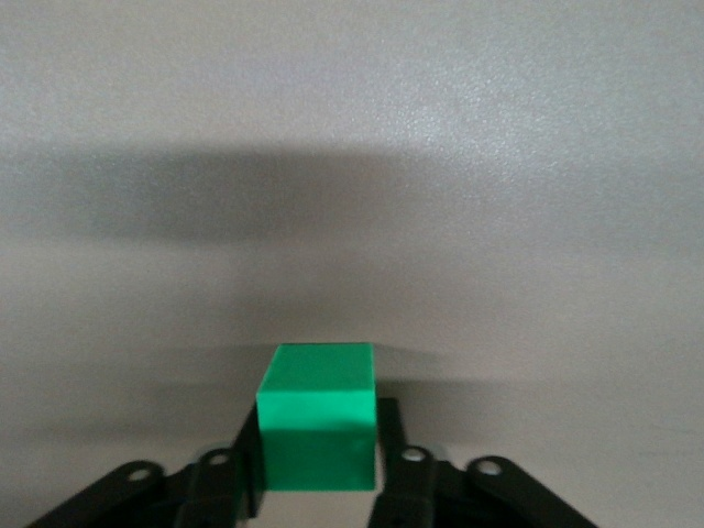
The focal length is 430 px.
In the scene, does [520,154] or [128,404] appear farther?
[128,404]

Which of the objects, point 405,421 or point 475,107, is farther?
point 405,421

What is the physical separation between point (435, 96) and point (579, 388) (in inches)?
4.54

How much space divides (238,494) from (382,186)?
9.6cm

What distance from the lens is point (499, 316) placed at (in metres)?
0.148

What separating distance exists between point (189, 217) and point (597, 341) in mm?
148

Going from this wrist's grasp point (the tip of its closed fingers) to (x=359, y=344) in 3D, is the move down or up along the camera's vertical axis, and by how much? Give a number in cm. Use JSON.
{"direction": "up", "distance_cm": 3.2}

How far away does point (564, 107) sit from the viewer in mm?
131

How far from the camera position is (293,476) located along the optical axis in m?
0.128

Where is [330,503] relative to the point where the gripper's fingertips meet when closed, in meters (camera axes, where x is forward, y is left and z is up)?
(0.005, -0.001, -0.035)

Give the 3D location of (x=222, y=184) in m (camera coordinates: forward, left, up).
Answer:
(0.139, 0.043, 0.027)

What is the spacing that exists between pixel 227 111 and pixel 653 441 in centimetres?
19.3

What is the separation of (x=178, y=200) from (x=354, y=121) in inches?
2.49

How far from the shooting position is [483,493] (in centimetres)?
10.0

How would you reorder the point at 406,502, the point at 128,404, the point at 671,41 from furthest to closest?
1. the point at 128,404
2. the point at 671,41
3. the point at 406,502

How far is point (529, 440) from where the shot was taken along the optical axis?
0.160 metres

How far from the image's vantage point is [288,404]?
124mm

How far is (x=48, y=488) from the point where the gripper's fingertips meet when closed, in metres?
0.116

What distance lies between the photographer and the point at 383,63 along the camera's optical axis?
0.129 meters

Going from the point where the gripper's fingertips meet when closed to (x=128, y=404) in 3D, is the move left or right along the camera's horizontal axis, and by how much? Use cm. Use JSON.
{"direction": "left", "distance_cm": 7.5}

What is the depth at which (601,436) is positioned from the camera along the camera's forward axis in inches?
6.26

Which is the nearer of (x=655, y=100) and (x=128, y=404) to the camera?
(x=655, y=100)

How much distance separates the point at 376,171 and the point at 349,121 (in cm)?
1.8

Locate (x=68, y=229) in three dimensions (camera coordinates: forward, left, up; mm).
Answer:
(144, 97, 12)

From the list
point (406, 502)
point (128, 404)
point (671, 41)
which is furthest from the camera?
point (128, 404)

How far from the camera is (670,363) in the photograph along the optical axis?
0.496ft

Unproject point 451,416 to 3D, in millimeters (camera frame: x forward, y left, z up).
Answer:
(158, -36, -56)
